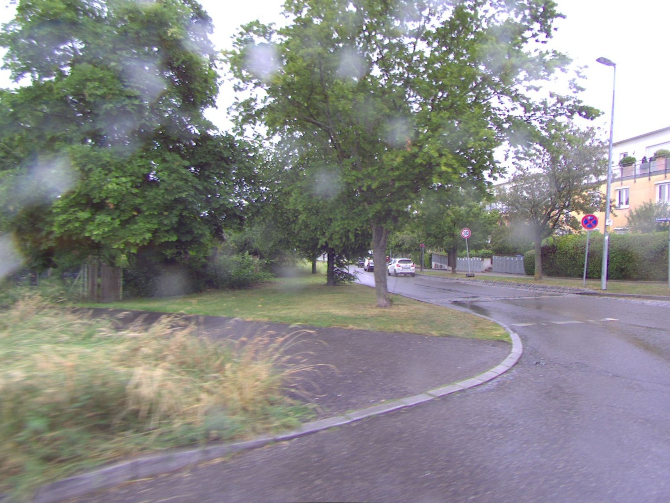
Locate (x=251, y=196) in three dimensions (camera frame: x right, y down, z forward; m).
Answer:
(-3.22, -2.02, 15.87)

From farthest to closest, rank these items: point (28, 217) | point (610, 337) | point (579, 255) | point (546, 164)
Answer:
point (579, 255), point (546, 164), point (28, 217), point (610, 337)

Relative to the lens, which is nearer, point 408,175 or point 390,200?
point 408,175

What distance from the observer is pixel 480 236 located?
89.4ft

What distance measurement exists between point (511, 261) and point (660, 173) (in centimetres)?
1016

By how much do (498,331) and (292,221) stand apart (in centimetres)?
1136

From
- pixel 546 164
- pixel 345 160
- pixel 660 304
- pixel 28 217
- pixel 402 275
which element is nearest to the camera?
pixel 345 160

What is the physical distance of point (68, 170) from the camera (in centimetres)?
1180

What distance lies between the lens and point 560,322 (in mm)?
9049

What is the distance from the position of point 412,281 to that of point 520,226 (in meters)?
15.2

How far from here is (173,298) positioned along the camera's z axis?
13.8 metres

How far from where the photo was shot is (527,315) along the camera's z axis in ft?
33.9

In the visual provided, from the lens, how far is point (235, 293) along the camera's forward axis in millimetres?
15525

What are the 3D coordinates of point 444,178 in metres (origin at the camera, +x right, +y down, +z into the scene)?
(2.02, -1.30, 7.66)

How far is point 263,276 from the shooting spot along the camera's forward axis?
81.8 ft

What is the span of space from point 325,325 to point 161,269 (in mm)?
9405

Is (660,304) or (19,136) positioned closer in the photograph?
(660,304)

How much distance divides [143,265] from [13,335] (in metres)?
8.58

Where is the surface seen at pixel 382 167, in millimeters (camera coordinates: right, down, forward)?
(1005, -1727, 8858)

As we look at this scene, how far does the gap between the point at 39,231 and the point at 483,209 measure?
25.9 metres

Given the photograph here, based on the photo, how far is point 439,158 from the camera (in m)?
7.09

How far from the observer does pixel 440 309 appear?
10.5 metres

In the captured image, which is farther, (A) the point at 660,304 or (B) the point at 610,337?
(A) the point at 660,304
